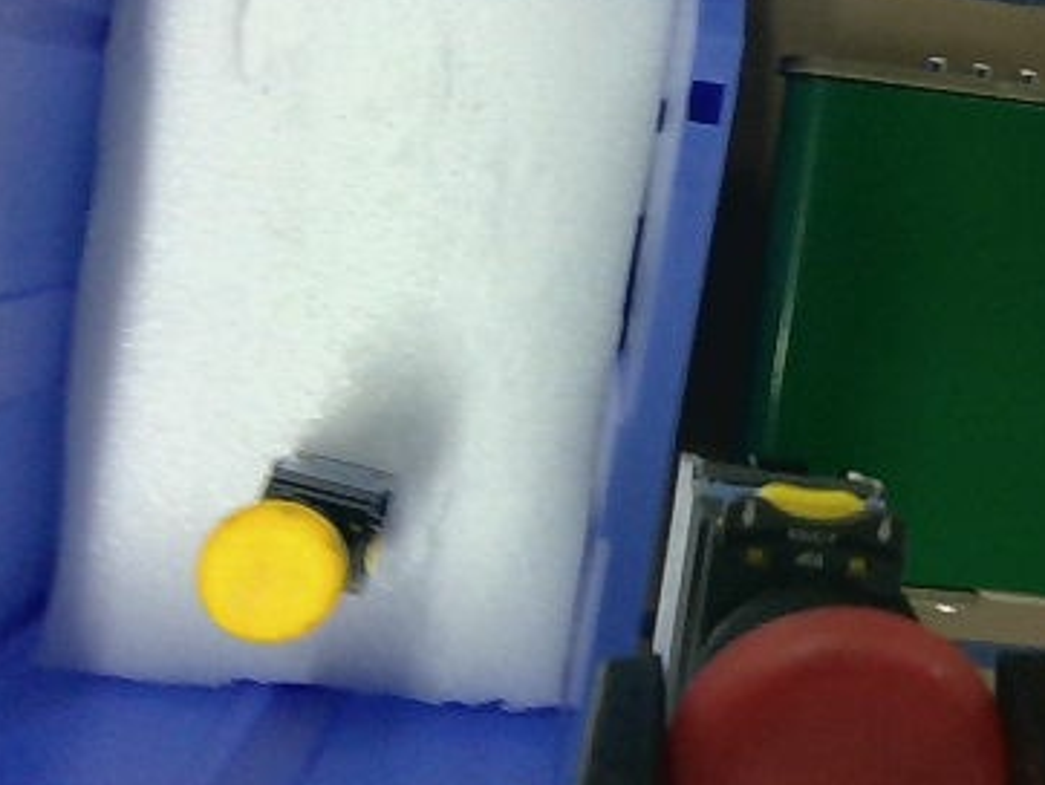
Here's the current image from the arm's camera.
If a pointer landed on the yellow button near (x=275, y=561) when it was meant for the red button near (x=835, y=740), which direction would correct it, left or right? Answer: Right
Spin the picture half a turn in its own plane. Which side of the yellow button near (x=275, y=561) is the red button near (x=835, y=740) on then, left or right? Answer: Left
